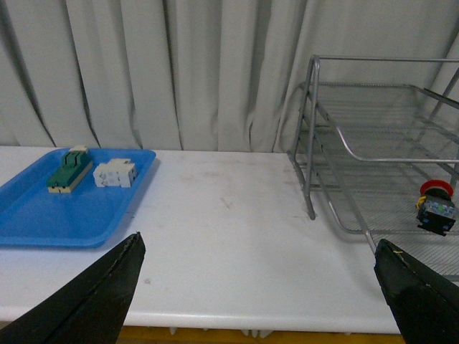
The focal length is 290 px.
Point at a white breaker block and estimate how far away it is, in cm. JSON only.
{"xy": [118, 172], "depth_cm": 59.0}
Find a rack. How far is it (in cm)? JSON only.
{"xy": [405, 122], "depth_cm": 67.7}
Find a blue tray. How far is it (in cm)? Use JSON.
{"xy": [37, 218], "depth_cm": 51.4}
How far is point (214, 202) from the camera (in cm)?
56.7
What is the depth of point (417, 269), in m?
0.08
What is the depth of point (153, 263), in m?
0.43
